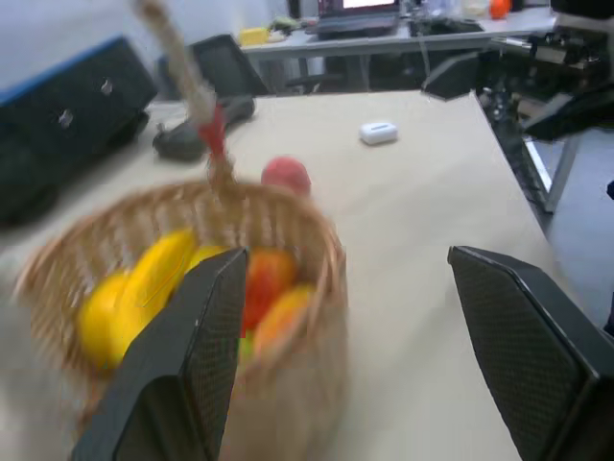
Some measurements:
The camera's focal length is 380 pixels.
Looking through the camera, the surface at (x=153, y=297) is about 256 millimeters away.
Looking through the camera, the surface at (x=212, y=405) is about 68 millimeters away.
Looking through the camera, the surface at (x=331, y=392) is about 214 millimeters away.
Looking through the camera, the surface at (x=208, y=325) is about 69 millimeters away.
Looking through the camera, the surface at (x=54, y=249) is about 253 millimeters away.
Looking through the camera, the surface at (x=177, y=255) is about 286 millimeters away.
The surface at (x=212, y=405) and the surface at (x=153, y=297) sit about 207 millimeters from each other.
Measured from the camera, the surface at (x=167, y=293) is 267 millimeters away.
